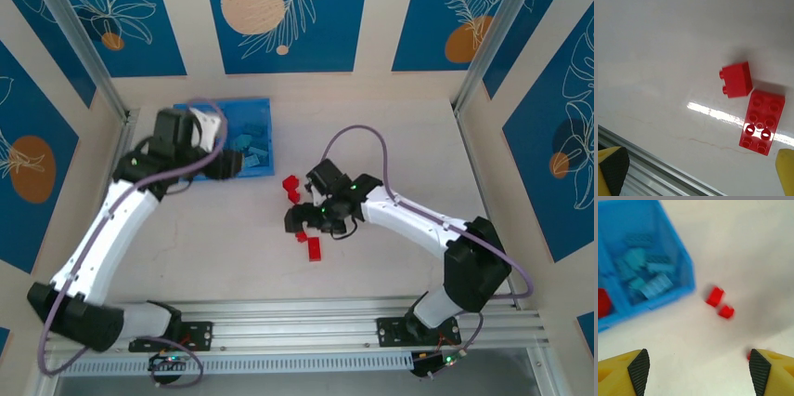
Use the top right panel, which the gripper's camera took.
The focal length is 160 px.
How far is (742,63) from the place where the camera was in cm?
14.8

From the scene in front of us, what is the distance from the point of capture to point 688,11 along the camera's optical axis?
187 millimetres

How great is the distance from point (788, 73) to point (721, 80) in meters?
0.070

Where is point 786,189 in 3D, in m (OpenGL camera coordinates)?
(0.047, -0.048, -0.083)

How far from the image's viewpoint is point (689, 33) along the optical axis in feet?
0.632

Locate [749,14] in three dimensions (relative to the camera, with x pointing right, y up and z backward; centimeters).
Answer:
(5.3, 8.4, -15.8)

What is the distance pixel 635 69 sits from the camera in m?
0.250

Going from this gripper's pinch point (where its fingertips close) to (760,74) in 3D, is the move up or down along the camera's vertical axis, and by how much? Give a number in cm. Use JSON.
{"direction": "up", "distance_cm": 5.9}

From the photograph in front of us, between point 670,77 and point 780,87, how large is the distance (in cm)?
13.6

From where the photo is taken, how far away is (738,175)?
0.699 feet

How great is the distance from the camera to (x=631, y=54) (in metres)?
0.246

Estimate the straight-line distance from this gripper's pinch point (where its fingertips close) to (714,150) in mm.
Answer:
134

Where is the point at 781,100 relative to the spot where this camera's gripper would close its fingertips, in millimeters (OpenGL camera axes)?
(78, 32, -56)

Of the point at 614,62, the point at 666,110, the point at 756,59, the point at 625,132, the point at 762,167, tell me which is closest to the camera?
the point at 756,59

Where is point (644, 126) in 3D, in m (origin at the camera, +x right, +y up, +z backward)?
(-0.087, -0.048, -0.275)

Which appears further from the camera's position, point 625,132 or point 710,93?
point 625,132

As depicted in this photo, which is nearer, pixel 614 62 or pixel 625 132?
pixel 614 62

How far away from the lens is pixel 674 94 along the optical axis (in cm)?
22.8

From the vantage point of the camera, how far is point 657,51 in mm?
222

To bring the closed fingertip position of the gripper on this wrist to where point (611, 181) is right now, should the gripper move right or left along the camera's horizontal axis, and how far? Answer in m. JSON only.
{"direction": "left", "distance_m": 0.045}

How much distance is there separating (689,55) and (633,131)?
0.587 ft

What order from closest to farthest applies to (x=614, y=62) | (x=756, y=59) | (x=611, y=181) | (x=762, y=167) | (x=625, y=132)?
(x=611, y=181) < (x=756, y=59) < (x=762, y=167) < (x=614, y=62) < (x=625, y=132)

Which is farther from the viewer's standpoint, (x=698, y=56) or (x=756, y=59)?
(x=698, y=56)

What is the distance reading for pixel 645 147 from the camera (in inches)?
11.37

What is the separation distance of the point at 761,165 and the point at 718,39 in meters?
0.159

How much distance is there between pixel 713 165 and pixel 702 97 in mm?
100
